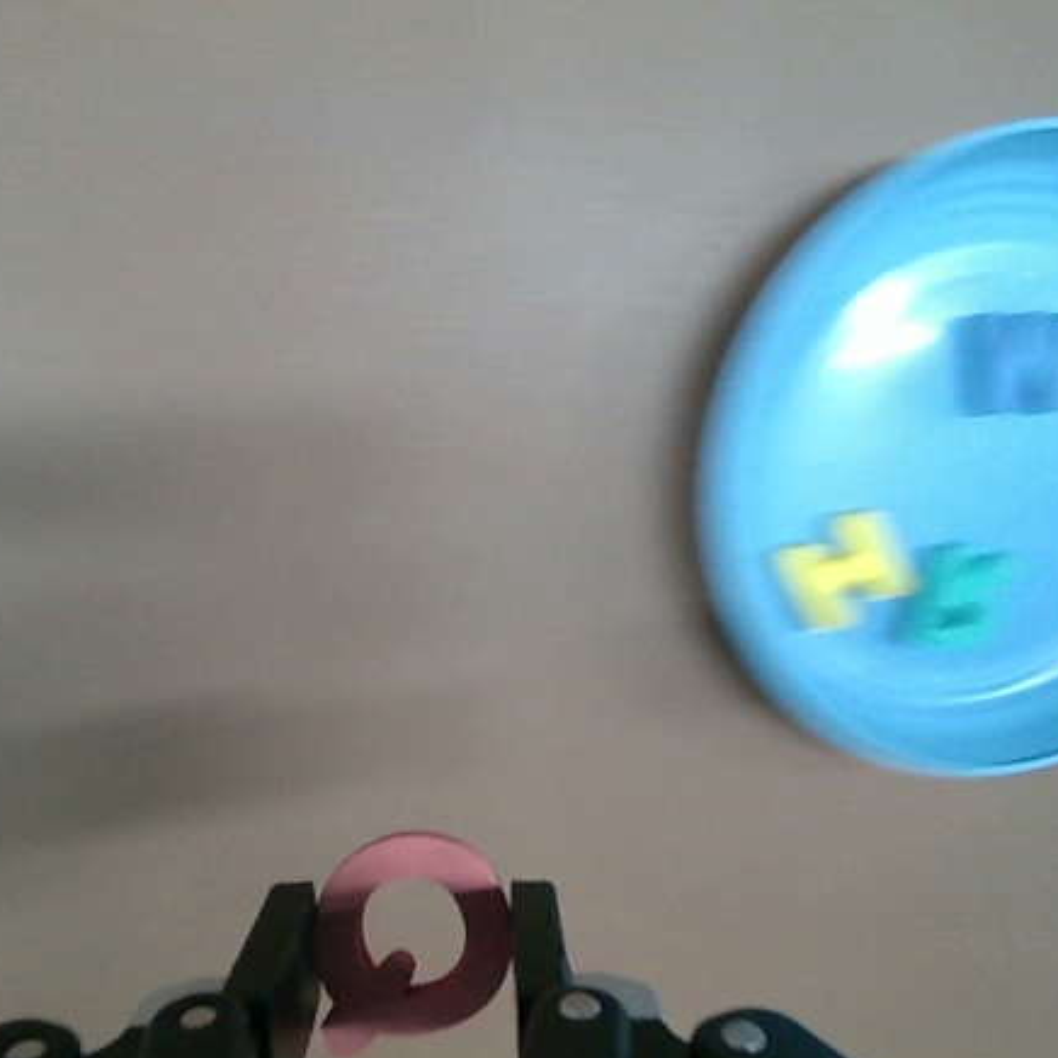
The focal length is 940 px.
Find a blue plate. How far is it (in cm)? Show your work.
Location: (971, 484)
Edges: (970, 137), (970, 772)
Apparent size = 772 - 137 = 635 px
Physical size ≈ 19.3 cm
Depth = focal length * physical size / apparent size = 940 * 19.3 / 635 = 28.6 cm
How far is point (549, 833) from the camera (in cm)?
31.6
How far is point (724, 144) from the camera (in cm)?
27.4
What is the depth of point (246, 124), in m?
0.258
